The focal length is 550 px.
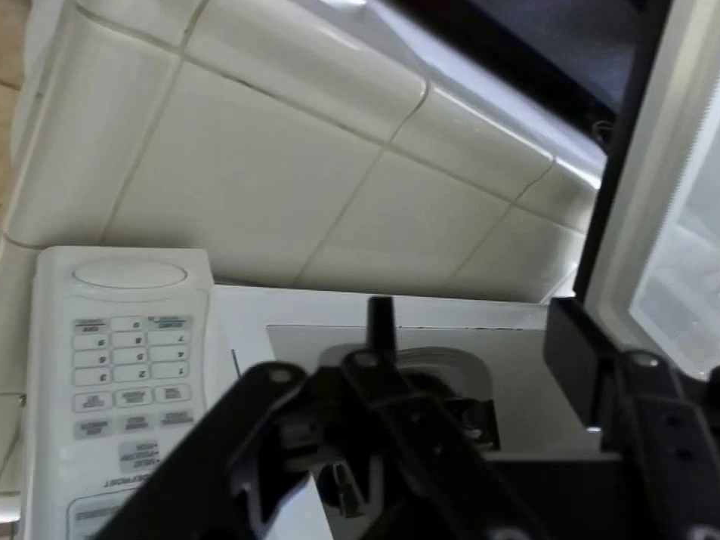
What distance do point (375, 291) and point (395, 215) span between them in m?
0.09

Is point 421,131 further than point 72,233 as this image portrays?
Yes

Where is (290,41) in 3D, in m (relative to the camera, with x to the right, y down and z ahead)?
(-0.041, -0.135, 0.328)

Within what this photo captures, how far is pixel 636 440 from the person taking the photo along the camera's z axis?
0.303ft

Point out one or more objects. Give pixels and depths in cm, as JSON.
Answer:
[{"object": "control strip", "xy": [131, 361], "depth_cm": 30.0}, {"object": "oval button", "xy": [129, 272], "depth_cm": 34.7}]

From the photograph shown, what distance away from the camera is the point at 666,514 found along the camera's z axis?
72mm

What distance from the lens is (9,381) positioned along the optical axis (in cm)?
43.2

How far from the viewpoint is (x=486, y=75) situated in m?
0.83

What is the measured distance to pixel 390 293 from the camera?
529mm

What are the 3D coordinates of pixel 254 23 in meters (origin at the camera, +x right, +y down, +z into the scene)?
(-0.059, -0.139, 0.314)

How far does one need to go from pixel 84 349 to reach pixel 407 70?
0.858ft

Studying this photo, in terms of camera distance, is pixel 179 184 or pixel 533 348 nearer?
pixel 179 184

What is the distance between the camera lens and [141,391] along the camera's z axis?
11.35 inches

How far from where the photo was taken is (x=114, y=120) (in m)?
0.32

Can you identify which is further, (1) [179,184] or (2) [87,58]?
(1) [179,184]

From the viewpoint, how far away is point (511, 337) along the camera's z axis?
0.57m

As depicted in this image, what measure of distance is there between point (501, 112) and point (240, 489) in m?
0.43

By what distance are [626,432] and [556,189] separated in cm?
43.4
